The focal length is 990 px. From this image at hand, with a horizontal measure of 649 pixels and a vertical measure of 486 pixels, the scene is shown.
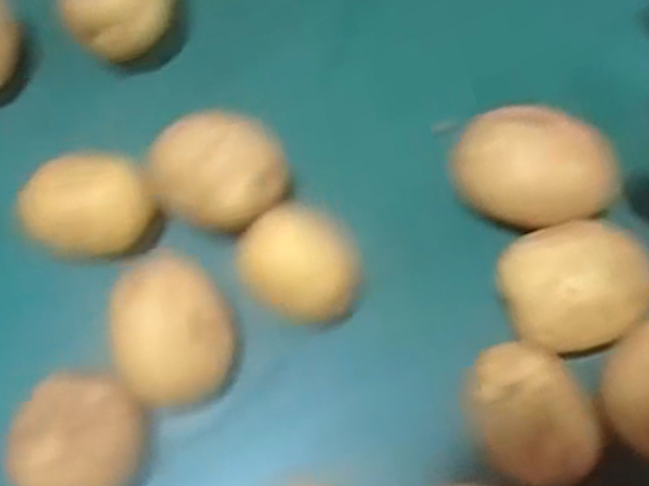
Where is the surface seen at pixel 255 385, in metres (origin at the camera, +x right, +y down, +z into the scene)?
(-0.031, 0.063, 0.441)

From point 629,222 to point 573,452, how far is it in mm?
112

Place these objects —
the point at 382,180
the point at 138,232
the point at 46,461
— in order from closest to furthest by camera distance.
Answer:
the point at 46,461 < the point at 138,232 < the point at 382,180

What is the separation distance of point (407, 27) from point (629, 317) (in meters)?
0.174

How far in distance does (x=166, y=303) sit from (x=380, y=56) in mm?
170

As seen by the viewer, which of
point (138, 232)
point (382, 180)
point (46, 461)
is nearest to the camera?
point (46, 461)

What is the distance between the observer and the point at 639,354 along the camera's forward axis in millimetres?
383

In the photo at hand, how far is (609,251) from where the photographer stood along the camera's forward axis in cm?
39.4

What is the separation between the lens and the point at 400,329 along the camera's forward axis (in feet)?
1.483

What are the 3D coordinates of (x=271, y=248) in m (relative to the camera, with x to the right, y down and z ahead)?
(-0.021, 0.002, 0.397)

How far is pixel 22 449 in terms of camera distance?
14.50 inches

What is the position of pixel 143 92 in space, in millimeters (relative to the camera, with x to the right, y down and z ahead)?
(-87, -72, 468)

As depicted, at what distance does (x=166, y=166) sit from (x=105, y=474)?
0.413 feet

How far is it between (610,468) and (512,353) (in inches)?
2.42

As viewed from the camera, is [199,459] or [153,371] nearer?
[153,371]

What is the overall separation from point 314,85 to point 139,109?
8.4cm

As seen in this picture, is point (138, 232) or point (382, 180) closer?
point (138, 232)

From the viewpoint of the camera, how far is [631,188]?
439 mm

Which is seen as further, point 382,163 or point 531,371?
point 382,163

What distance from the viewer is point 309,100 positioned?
47.3cm

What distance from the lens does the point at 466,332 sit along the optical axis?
45.1 cm

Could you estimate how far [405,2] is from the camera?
480 mm

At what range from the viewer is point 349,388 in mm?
446
